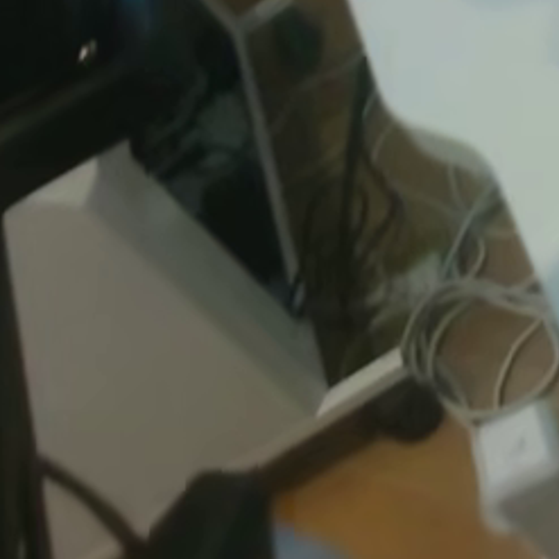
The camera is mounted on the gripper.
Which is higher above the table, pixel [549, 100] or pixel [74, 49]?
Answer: pixel [74, 49]
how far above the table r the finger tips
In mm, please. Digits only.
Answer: 170
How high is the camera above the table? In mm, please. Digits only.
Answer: 271
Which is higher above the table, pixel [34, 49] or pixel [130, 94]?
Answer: pixel [34, 49]
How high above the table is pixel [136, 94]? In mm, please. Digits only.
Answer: 28
